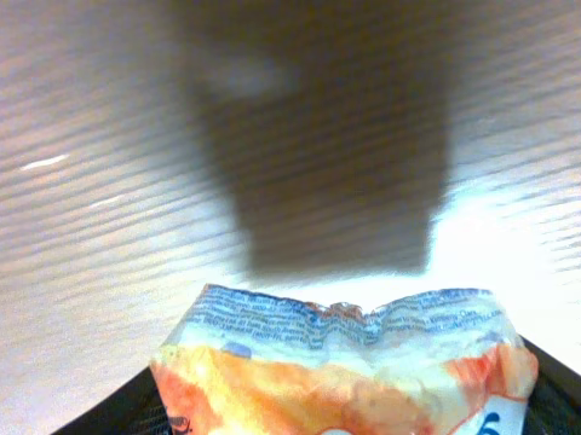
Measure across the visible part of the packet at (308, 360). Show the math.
Actual size ≈ 7.2 cm
Endpoints: (151, 360), (536, 360)
Size in the image = 536 - 151 = 385 px
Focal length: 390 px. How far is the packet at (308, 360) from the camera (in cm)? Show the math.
Depth = focal length · actual size / size in the image = 390 · 7.2 / 385 = 7.3 cm
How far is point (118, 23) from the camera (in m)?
0.09
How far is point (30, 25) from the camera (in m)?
0.09
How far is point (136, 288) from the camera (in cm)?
13.7
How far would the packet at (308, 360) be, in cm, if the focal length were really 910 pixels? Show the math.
Depth = focal length · actual size / size in the image = 910 · 7.2 / 385 = 17.0 cm
